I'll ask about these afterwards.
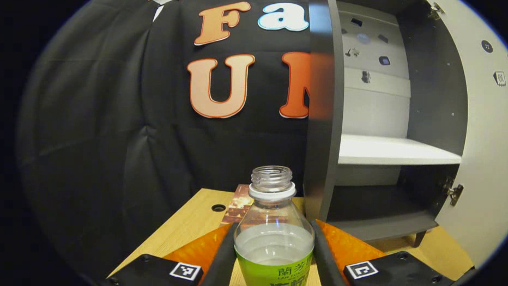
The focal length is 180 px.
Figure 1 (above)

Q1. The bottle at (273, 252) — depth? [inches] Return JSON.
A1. {"answer_in": 3.5}

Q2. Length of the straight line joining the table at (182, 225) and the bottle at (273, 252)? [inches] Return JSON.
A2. {"answer_in": 21.1}

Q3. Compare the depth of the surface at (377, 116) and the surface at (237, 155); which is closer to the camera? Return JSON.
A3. {"answer": "surface at (377, 116)"}

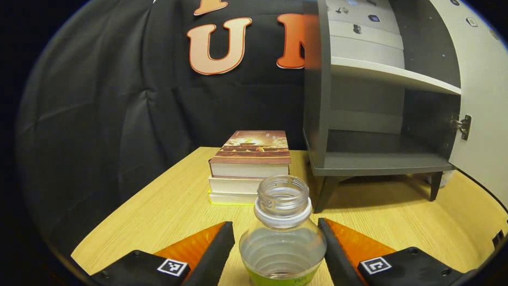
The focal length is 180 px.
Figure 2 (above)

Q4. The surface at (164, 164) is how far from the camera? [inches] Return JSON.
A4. {"answer_in": 36.7}

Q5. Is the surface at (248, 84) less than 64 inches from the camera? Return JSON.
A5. {"answer": true}

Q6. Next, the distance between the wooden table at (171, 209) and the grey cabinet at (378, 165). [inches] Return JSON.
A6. {"answer_in": 18.5}

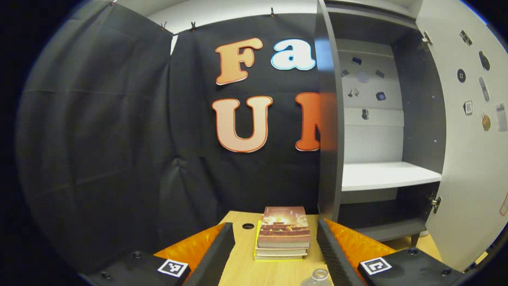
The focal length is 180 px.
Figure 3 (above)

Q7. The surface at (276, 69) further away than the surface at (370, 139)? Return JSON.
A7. {"answer": true}

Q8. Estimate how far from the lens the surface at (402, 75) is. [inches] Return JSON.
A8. {"answer_in": 19.7}

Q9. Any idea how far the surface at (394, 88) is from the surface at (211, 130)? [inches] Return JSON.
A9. {"answer_in": 38.8}

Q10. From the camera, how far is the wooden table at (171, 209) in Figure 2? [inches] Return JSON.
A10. {"answer_in": 14.2}

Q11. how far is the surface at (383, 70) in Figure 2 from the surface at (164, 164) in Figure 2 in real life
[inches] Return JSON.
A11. {"answer_in": 42.4}

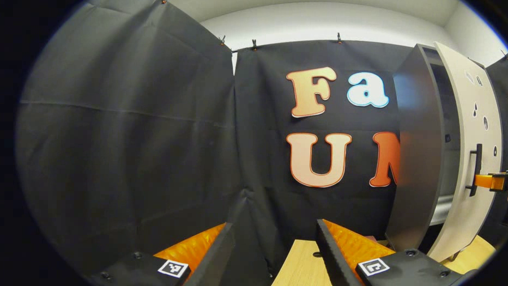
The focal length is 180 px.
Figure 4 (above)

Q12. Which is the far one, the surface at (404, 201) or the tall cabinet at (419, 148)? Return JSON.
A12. {"answer": "surface at (404, 201)"}

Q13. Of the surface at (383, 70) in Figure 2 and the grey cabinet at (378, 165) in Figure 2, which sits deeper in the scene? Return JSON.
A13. {"answer": "grey cabinet at (378, 165) in Figure 2"}

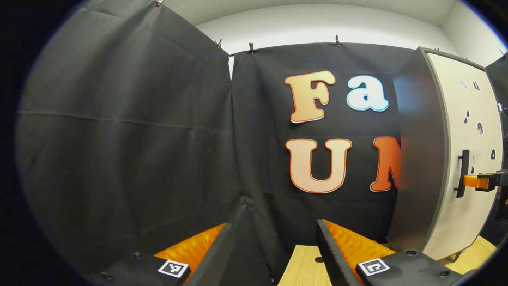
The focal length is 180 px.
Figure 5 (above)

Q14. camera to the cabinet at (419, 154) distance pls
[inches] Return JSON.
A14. {"answer_in": 16.1}

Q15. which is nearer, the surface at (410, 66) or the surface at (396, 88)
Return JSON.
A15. {"answer": "surface at (410, 66)"}

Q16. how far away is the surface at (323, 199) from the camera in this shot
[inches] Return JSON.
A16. {"answer_in": 33.5}

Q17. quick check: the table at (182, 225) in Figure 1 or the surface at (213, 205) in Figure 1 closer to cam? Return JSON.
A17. {"answer": "table at (182, 225) in Figure 1"}

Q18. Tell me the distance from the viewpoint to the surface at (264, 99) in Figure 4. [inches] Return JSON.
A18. {"answer_in": 41.4}

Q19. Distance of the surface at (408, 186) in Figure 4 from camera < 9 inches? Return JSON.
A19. {"answer": false}

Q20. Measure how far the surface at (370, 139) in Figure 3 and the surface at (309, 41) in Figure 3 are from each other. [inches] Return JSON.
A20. {"answer_in": 27.6}

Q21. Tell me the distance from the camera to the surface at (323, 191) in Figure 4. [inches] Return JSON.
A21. {"answer_in": 34.2}

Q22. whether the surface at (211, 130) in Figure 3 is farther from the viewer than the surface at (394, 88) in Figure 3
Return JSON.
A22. {"answer": true}

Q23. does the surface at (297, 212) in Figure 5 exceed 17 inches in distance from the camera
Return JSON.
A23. {"answer": true}

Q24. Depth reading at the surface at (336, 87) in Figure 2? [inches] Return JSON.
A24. {"answer_in": 18.6}

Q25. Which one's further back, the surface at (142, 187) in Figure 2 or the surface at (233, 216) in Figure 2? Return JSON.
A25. {"answer": "surface at (142, 187) in Figure 2"}

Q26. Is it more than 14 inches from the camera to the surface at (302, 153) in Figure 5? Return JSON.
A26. {"answer": true}

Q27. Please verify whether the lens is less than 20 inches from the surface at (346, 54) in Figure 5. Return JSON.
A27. {"answer": false}

